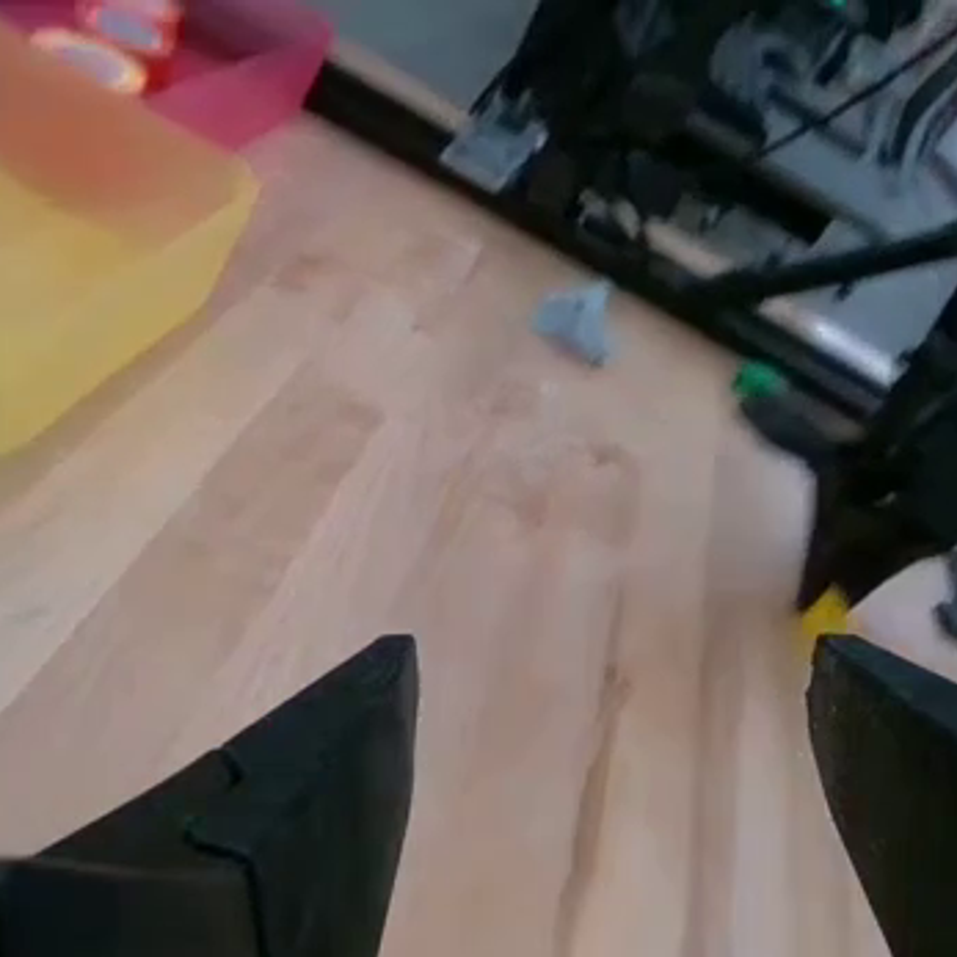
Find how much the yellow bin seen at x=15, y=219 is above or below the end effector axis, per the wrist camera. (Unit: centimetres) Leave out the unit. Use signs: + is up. 4.0
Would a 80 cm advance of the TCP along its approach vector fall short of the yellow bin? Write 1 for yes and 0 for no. 0
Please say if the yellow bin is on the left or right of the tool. left
